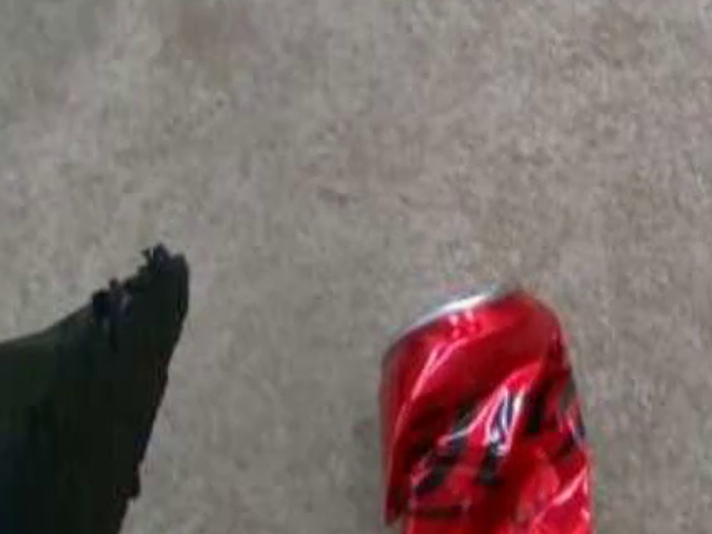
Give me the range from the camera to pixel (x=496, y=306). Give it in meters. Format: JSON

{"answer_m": 0.246}

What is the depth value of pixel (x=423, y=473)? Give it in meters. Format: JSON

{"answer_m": 0.233}

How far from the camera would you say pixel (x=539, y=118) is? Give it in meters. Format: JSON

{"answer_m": 0.339}

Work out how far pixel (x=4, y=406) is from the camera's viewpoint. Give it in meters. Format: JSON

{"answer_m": 0.091}

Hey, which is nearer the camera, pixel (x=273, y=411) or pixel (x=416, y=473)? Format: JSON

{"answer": "pixel (x=416, y=473)"}

